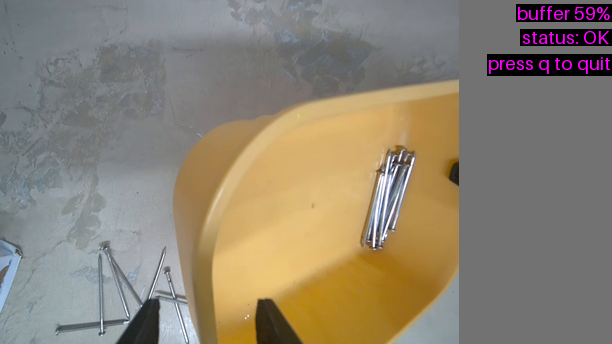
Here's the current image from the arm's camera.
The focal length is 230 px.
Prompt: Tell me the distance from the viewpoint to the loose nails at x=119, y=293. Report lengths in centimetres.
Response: 24.2

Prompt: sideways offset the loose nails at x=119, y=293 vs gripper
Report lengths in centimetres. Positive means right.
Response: -9.6

